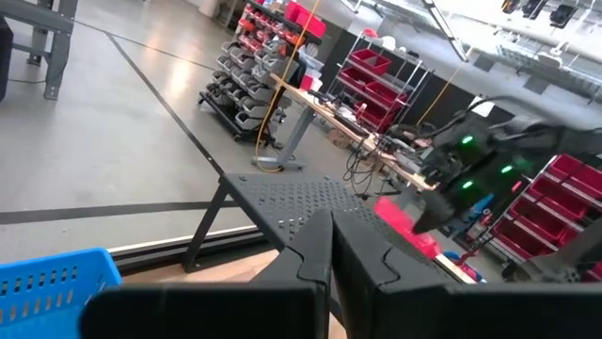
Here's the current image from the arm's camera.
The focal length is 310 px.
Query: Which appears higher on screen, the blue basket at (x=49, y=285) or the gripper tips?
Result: The gripper tips.
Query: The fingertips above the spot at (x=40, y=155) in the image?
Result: No.
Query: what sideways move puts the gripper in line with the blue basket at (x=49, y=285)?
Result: 21.3 cm to the left.
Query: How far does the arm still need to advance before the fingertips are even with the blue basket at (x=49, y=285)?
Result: 9.8 cm.
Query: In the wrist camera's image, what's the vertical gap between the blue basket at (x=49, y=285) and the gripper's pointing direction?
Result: 11.2 cm down.
